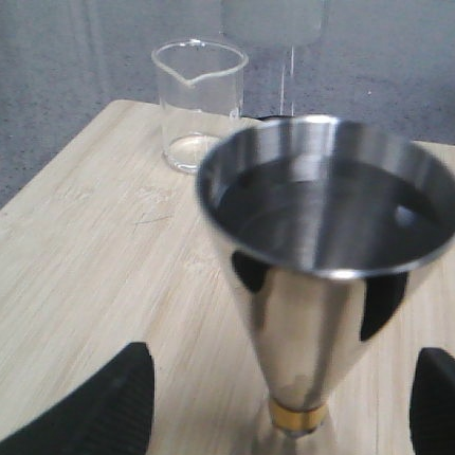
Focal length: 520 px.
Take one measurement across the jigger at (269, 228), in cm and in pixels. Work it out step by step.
True span ~ 4.2 cm
Endpoints: (197, 176), (391, 317)
Span in the image = sqrt((391 - 197)**2 + (317 - 176)**2) = 240 px
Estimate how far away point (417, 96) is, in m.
0.453
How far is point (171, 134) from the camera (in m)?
0.285
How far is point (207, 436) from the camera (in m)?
0.175
